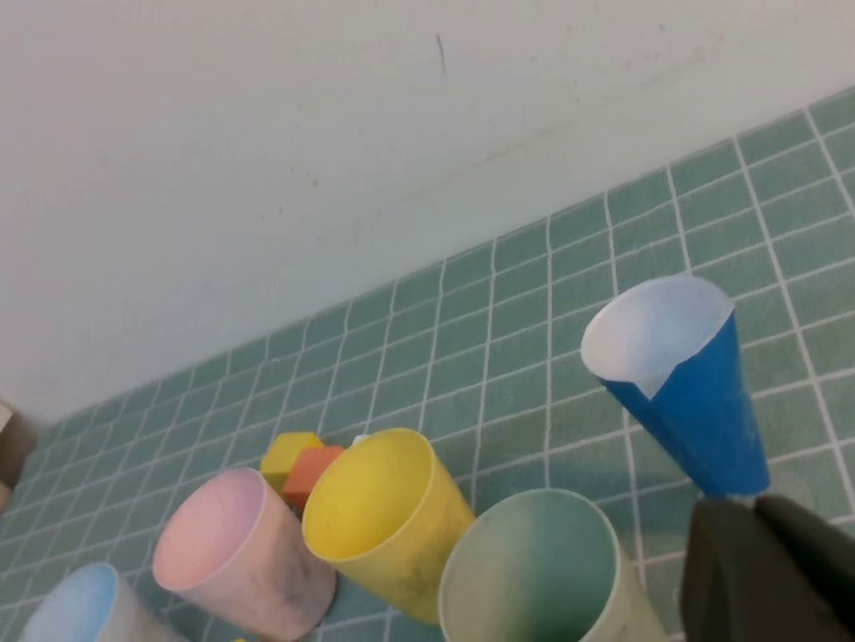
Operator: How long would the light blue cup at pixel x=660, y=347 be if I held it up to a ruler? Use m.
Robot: Roughly 0.085 meters
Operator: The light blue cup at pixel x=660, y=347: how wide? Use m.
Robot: Roughly 0.046 meters
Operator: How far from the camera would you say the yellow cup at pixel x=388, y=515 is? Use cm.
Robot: Roughly 44.5 centimeters
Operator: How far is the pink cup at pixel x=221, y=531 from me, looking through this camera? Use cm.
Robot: Roughly 49.0 centimeters
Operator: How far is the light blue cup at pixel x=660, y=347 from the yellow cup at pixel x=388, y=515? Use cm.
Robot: Roughly 19.6 centimeters
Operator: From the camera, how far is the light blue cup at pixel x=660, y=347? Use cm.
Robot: Roughly 31.5 centimeters
